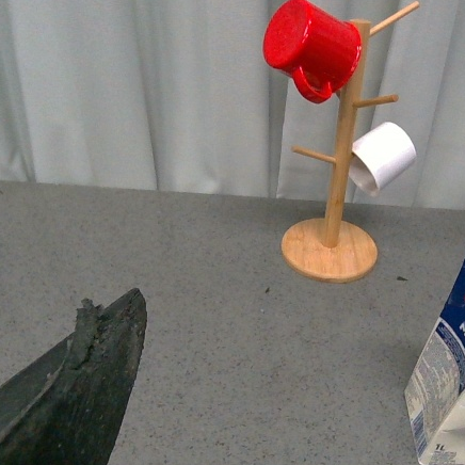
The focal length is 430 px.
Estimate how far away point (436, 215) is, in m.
0.680
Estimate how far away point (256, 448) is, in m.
0.353
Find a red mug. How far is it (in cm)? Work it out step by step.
Position in the image: (316, 47)
Edge pixels: (270, 22), (350, 75)
Size in pixels = √((350 − 270)² + (75 − 22)²) = 96 px
Physical size ≈ 9.2 cm
Depth = focal length × physical size / size in pixels = 430 × 9.2 / 96 = 41.2 cm
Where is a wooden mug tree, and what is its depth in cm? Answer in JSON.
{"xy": [327, 250], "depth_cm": 56.9}
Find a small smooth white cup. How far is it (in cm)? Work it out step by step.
Position in the image: (384, 151)
Edge pixels: (362, 136), (396, 176)
Size in pixels = √((396 − 362)² + (176 − 136)²) = 52 px
Physical size ≈ 6.3 cm
Depth = focal length × physical size / size in pixels = 430 × 6.3 / 52 = 52.1 cm
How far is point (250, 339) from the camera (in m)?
0.450
